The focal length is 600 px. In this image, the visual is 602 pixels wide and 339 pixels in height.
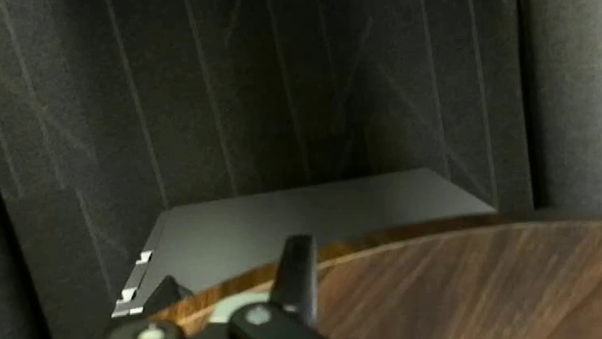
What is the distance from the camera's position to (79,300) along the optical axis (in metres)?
1.249

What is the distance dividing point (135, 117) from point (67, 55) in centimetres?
16.5

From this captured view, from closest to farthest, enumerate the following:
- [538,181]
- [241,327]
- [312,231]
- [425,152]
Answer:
[241,327] < [312,231] < [538,181] < [425,152]

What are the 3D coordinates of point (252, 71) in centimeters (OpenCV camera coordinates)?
(-9.2, -19.4, 121.1)

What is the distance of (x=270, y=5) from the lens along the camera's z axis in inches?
46.85

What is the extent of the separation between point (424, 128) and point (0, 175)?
83.7 cm

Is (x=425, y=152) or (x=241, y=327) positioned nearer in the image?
(x=241, y=327)

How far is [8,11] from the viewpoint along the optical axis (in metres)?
1.165

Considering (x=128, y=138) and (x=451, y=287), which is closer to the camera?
(x=451, y=287)

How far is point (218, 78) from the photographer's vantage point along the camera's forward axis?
3.971ft

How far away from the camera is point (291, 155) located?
1.238 meters

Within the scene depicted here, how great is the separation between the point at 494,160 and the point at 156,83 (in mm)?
714

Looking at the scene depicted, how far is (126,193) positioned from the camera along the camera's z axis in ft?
4.042

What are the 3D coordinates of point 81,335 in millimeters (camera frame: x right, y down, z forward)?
(-444, 339, 1257)

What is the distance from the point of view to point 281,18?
1.195 metres

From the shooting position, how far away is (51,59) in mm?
1187

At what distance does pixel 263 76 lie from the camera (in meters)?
1.213

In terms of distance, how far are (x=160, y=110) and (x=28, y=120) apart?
0.800 ft

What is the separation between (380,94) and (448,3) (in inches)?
9.00

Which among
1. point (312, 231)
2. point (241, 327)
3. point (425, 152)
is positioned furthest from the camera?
point (425, 152)

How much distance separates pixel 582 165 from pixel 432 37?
0.401 meters

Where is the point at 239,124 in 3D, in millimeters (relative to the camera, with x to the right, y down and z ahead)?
(-120, -90, 1225)

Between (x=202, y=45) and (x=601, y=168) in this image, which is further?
(x=202, y=45)
